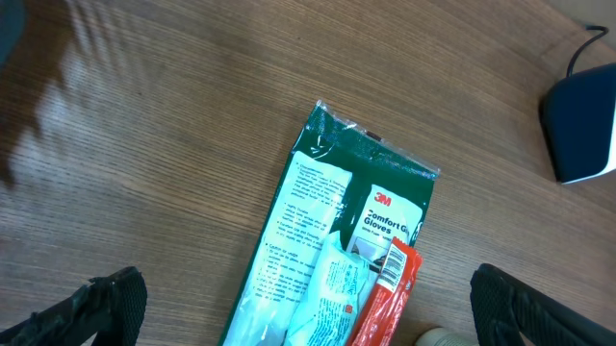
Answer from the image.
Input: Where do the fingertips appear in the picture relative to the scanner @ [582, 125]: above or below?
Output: below
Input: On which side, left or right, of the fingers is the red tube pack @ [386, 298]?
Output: right
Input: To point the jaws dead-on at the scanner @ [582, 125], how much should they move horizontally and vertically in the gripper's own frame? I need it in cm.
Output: right by 28.7 centimeters, then down by 2.5 centimeters
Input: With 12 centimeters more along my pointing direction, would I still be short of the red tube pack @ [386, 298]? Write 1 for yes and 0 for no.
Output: 0
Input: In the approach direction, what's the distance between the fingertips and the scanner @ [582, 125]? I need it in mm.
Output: 244 millimeters
